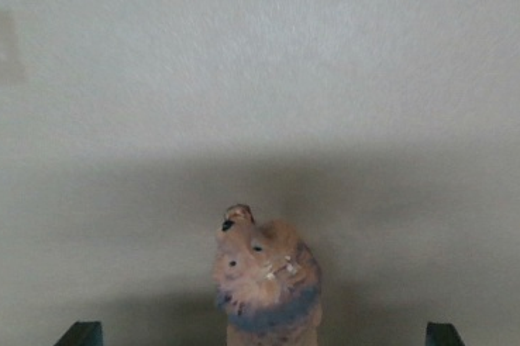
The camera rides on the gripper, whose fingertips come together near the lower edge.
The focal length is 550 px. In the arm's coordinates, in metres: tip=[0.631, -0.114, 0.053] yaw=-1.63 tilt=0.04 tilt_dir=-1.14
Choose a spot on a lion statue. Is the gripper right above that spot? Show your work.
Lion statue: pixel (268, 328)
Where the gripper would land: (266, 335)
Error right in the picture ≈ 0.001 m
Error up in the picture ≈ 0.004 m
Picture right, in the arm's axes = (cos(yaw), sin(yaw)) = (cos(-1.63), sin(-1.63)) = (-0.059, -0.998)
Picture up, in the arm's axes = (-sin(yaw), cos(yaw)) = (0.998, -0.059)
Move = error right × picture right + error up × picture up = 0.001 × (-0.059, -0.998) + 0.004 × (0.998, -0.059) = (0.004, -0.001) m
New position = tip + move = (0.631, -0.114) + (0.004, -0.001) = (0.635, -0.115) m
Distance to move = √(0.004² + (-0.001)²) = 0.004 m
Lined up (within 0.02 m)? 0.004 < 0.02, so yes
